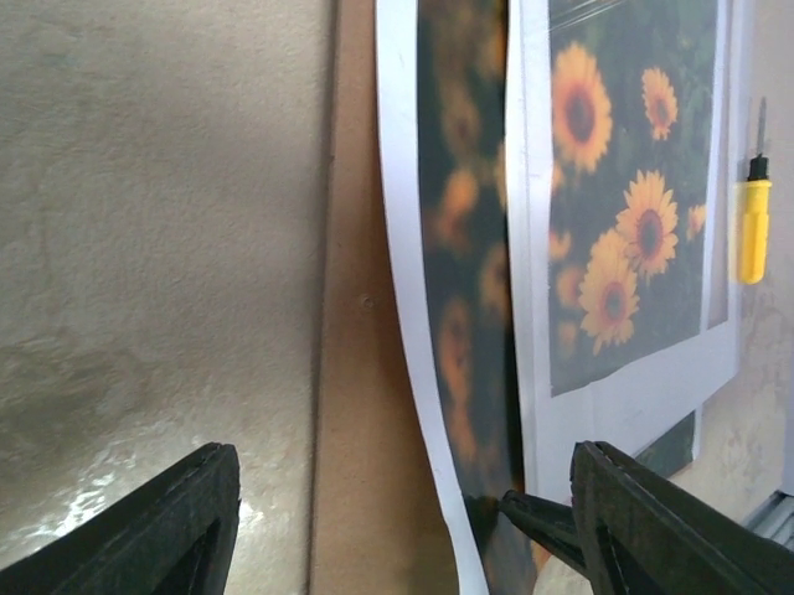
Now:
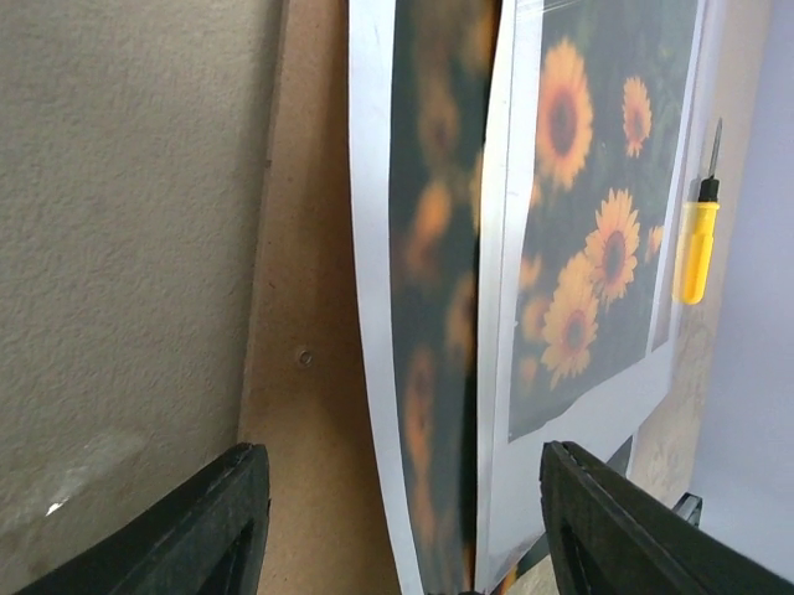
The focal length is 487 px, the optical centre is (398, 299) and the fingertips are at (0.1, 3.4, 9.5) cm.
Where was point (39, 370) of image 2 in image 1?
[192, 302]
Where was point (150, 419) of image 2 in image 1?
[260, 344]
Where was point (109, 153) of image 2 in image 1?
[228, 157]
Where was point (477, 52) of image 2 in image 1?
[491, 63]
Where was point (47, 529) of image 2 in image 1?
[199, 413]
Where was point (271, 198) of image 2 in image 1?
[335, 183]
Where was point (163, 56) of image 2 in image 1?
[259, 91]
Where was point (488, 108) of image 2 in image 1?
[505, 106]
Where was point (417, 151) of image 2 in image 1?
[443, 145]
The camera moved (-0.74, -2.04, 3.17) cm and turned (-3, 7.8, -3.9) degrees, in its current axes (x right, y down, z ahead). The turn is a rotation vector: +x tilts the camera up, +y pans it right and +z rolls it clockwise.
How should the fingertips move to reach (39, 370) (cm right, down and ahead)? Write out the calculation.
Same point in image 1: (192, 302)
Lens distortion: small
With the camera's turn undone = (192, 302) rotated by (3, -7.8, 3.9) degrees = (109, 258)
Parallax in y = 258 - 370 = -112 px
Pixels from centre = 258 - 299 = -41 px
Depth = (focal length * move down - pixels from centre * move ahead) / parallax = (487 * (-2.04) - (-41) * 3.17) / (-112) = (-993.48 - (-129.97)) / (-112) = -863.51 / (-112) = 7.7 cm
Right of the camera = (x - centre x) * depth / focal length = (39 - 398) * 7.7 / 487 = -5.7 cm
Down from the camera = (y - centre y) * depth / focal length = (370 - 299) * 7.7 / 487 = 1.1 cm
From the fingertips = (right, down, depth) - fingertips = (-5.7, 1.1, 7.7) - (0.1, 3.4, 9.5) = (-5.8, -2.3, -1.8) cm
Between the fingers? no
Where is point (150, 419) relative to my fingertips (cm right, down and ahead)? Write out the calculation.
Same point in image 1: (260, 344)
Lens distortion: small
With the camera's turn undone = (260, 344) rotated by (3, -7.8, 3.9) degrees = (184, 308)
Parallax in y = 308 - 419 = -111 px
Pixels from centre = 308 - 299 = 9 px
Depth = (focal length * move down - pixels from centre * move ahead) / parallax = (487 * (-2.04) - 9 * 3.17) / (-111) = (-993.48 - 28.53) / (-111) = -1022.01 / (-111) = 9.2 cm
Right of the camera = (x - centre x) * depth / focal length = (150 - 398) * 9.2 / 487 = -4.7 cm
Down from the camera = (y - centre y) * depth / focal length = (419 - 299) * 9.2 / 487 = 2.3 cm
From the fingertips = (right, down, depth) - fingertips = (-4.7, 2.3, 9.2) - (0.1, 3.4, 9.5) = (-4.8, -1.1, -0.3) cm
Between the fingers? maybe
